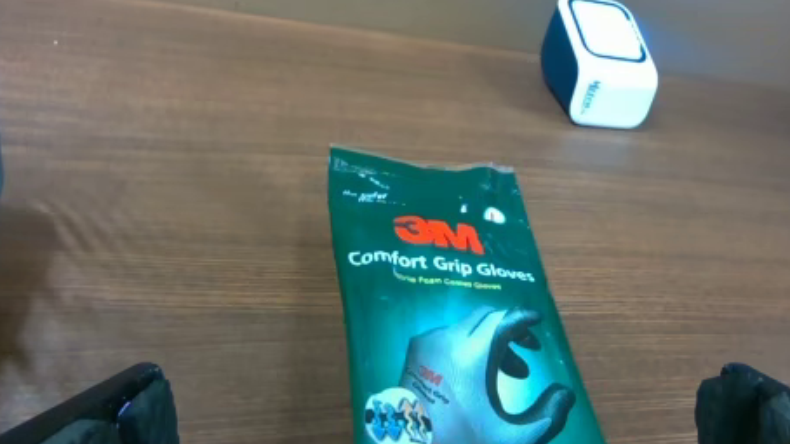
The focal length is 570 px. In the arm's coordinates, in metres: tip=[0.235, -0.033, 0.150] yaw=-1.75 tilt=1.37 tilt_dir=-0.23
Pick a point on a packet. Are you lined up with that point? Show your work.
Packet: at (475, 423)
Where the gripper would land, going straight down: below the picture
Offset right in the picture ~ 0.049 m
Offset up in the picture ~ 0.080 m
Picture right, in the arm's axes = (cos(yaw), sin(yaw)) = (cos(-1.75), sin(-1.75)) = (-0.178, -0.984)
Picture up, in the arm's axes = (-sin(yaw), cos(yaw)) = (0.984, -0.178)
Move = offset right * picture right + offset up * picture up = 0.049 * (-0.178, -0.984) + 0.080 * (0.984, -0.178) = (0.070, -0.062) m
Goal = tip + move = (0.235, -0.033) + (0.070, -0.062) = (0.305, -0.095) m
Length of the move = sqrt(0.070**2 + (-0.062)**2) = 0.094 m
Lined up (within 0.02 m)? 0.094 >= 0.02, so no
